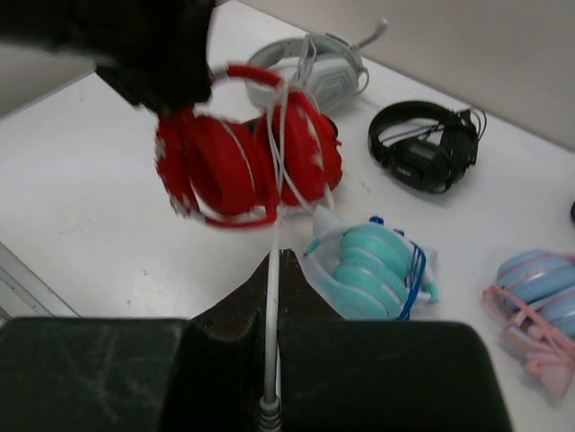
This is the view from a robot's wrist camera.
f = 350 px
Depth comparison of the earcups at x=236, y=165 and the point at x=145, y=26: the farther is the earcups at x=236, y=165.
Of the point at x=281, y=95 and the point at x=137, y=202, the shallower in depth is the point at x=281, y=95.
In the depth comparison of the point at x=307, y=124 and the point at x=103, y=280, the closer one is the point at x=307, y=124.
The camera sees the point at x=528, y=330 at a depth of 38.4 centimeters.
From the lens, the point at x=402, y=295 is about 38.5 centimeters away.
